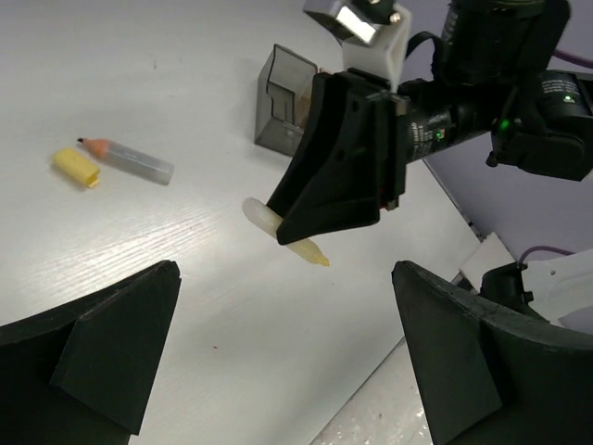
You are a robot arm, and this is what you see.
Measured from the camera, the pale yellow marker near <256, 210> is 0.271 metres away.
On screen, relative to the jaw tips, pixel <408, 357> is lower.
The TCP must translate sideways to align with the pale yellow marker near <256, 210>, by 0.026 metres left.
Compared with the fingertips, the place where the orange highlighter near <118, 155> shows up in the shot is higher.
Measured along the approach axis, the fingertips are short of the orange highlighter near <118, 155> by 0.231 metres.
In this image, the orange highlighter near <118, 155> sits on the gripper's left.
